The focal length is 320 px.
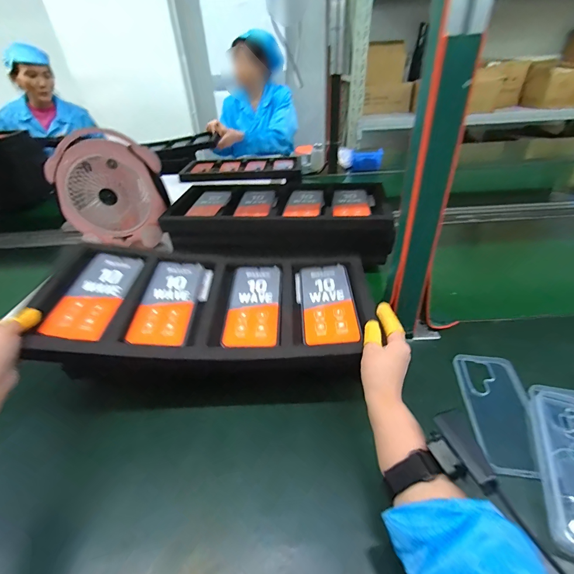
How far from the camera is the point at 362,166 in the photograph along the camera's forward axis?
1.311 metres

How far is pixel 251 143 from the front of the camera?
154.8cm

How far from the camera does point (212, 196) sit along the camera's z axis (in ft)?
2.627

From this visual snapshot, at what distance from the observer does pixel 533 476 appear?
37.4cm

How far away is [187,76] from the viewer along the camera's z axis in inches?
87.03

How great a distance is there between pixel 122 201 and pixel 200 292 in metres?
0.458

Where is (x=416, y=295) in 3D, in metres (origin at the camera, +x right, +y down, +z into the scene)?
(0.201, 0.013, 0.503)

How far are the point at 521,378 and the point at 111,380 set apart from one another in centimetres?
63.7

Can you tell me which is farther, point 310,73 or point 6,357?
point 310,73

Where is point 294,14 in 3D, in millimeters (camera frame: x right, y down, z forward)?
(44, -1514, 1807)

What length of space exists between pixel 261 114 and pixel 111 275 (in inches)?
53.48

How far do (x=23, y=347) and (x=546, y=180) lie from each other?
2.445 meters

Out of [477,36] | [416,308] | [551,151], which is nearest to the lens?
[477,36]

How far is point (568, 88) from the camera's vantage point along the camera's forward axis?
6.412ft

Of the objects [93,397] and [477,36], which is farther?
[93,397]

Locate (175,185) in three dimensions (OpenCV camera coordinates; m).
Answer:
(-0.449, -0.409, 1.301)

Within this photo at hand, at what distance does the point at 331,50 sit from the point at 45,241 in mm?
1108

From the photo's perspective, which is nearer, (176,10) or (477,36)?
(477,36)

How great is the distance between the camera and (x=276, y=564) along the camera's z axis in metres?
0.330

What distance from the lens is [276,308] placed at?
19.34 inches

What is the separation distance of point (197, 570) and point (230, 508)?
2.42 inches

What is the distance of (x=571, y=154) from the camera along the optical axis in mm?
1854

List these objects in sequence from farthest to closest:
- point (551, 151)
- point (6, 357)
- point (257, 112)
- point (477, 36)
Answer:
point (551, 151)
point (257, 112)
point (6, 357)
point (477, 36)
